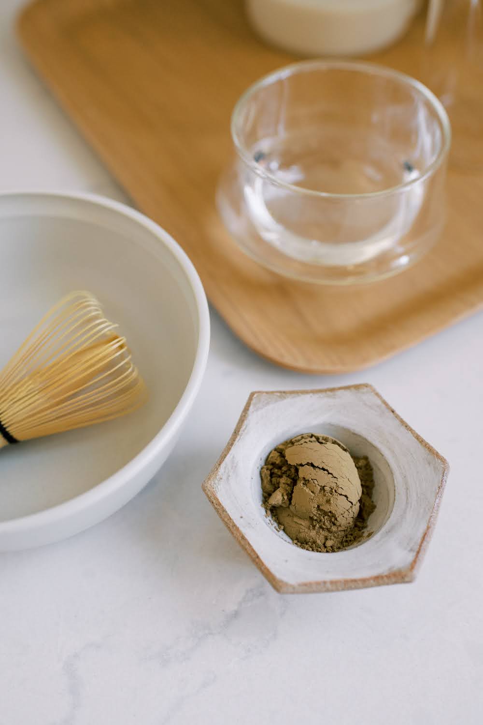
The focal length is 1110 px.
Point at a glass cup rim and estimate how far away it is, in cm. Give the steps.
Location: (341, 66)
Endpoints: (232, 118), (449, 124)
Size in pixels = √((449 − 232)² + (124 − 118)²) = 217 px
True size ≈ 8.6 cm
Distance = focal length × true size / size in pixels = 1110 × 8.6 / 217 = 44.0 cm
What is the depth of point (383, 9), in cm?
49.5
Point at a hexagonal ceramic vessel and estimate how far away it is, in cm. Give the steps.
Location: (392, 487)
Endpoints: (222, 454), (433, 518)
Size in pixels = √((433 − 222)² + (518 − 454)²) = 220 px
True size ≈ 6.8 cm
Distance = focal length × true size / size in pixels = 1110 × 6.8 / 220 = 34.3 cm
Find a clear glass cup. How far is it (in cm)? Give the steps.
Location: (336, 172)
Endpoints: (228, 226), (445, 117)
Size in pixels = √((445 − 228)² + (226 − 117)²) = 243 px
True size ≈ 9.7 cm
Distance = focal length × true size / size in pixels = 1110 × 9.7 / 243 = 44.3 cm
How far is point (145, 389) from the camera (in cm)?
38.6
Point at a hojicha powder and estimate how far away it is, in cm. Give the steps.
Location: (318, 492)
Endpoints: (279, 444), (357, 540)
Size in pixels = √((357 − 279)² + (540 − 444)²) = 124 px
True size ≈ 3.8 cm
Distance = focal length × true size / size in pixels = 1110 × 3.8 / 124 = 34.0 cm
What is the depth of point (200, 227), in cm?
44.5
